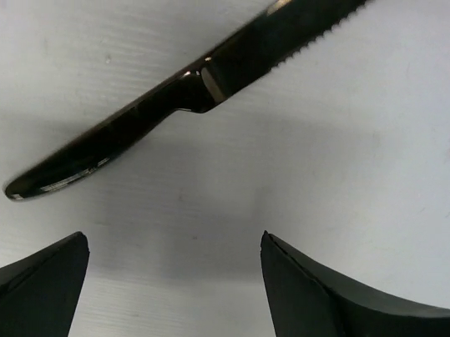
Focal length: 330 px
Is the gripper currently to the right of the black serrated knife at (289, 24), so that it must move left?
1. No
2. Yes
1

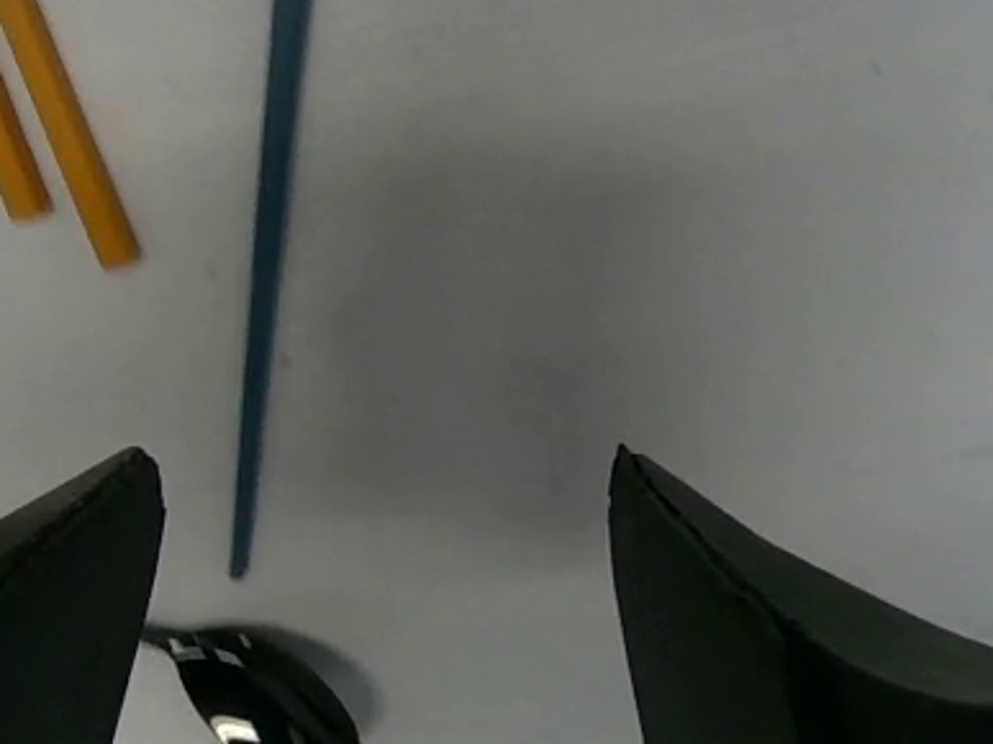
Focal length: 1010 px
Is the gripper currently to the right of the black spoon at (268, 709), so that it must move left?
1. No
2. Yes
2

